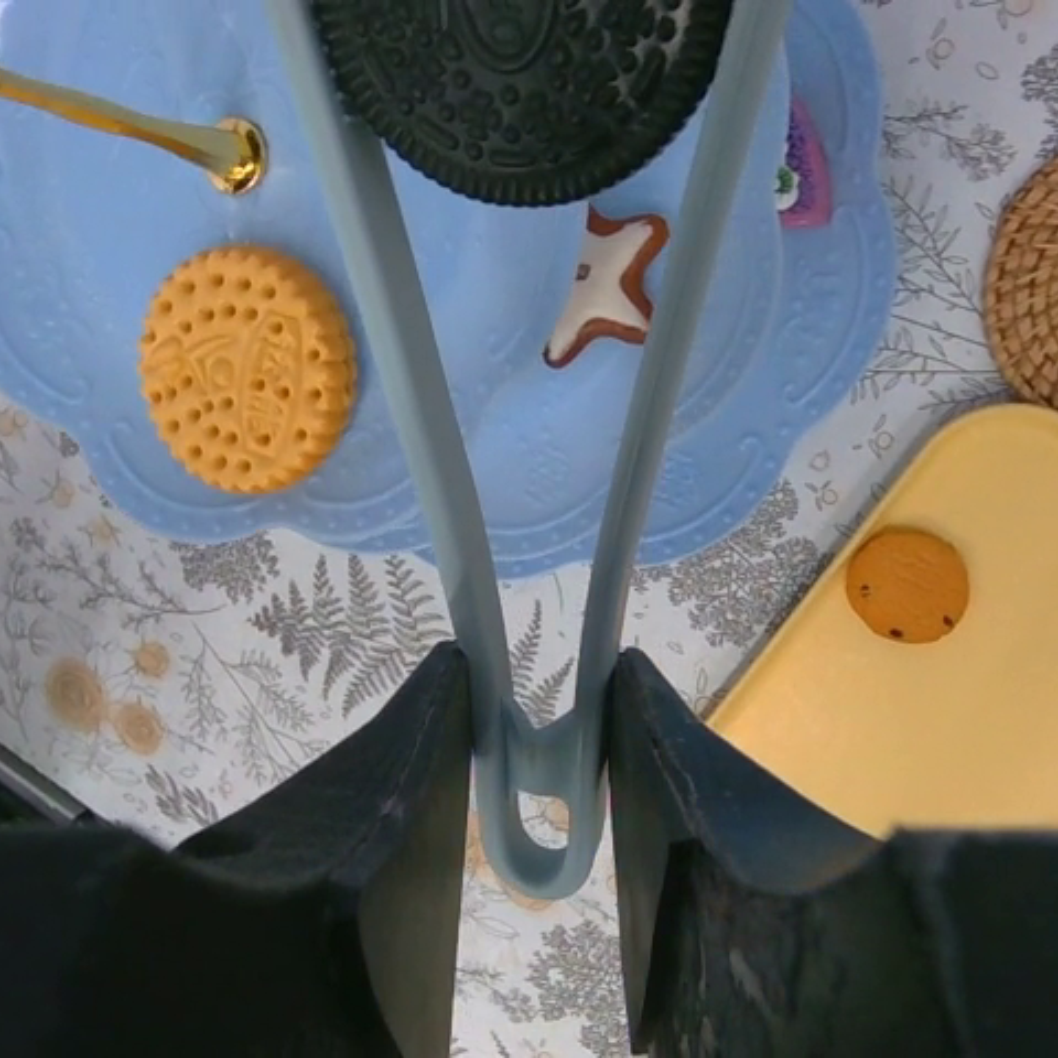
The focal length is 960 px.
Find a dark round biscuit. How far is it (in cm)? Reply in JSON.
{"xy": [527, 98], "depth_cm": 9.8}
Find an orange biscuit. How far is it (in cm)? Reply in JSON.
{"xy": [247, 351], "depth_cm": 18.2}
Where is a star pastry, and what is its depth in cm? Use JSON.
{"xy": [605, 309], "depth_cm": 26.0}
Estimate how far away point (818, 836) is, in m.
0.074
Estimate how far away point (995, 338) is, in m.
0.329
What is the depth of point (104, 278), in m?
0.205
